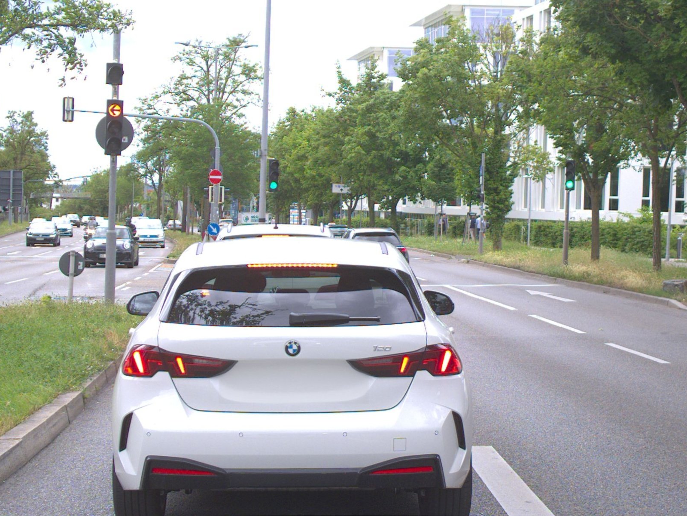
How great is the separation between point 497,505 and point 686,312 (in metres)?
19.2

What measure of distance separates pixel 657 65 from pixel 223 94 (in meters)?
43.6

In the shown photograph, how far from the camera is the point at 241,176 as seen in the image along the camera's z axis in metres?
66.9

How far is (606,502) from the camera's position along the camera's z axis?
8.33 meters

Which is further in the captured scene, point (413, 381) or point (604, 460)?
point (604, 460)

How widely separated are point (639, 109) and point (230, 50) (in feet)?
138

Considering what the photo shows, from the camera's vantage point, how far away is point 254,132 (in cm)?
6722

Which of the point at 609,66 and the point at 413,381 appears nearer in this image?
the point at 413,381

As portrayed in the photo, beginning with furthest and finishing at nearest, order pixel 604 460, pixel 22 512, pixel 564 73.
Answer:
pixel 564 73, pixel 604 460, pixel 22 512

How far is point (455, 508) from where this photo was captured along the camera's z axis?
23.2 ft

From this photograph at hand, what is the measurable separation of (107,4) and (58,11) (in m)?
0.54

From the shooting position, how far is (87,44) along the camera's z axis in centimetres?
1658

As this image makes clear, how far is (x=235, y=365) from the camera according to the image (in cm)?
680

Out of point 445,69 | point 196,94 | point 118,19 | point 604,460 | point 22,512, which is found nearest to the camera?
point 22,512

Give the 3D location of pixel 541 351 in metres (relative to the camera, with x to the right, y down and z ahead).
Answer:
(2.50, 1.18, 18.68)

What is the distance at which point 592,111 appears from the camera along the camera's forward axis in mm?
38446

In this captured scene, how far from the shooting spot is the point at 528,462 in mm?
9712

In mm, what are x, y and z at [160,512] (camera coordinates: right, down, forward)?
(-890, 1230, 7161)

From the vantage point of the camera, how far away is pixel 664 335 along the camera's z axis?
2157 cm

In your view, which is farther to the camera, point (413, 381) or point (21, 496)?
point (21, 496)

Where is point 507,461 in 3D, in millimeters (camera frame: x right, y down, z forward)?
(1092, 1343, 9830)

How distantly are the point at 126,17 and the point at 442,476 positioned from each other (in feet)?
34.2

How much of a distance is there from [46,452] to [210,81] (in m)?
67.5
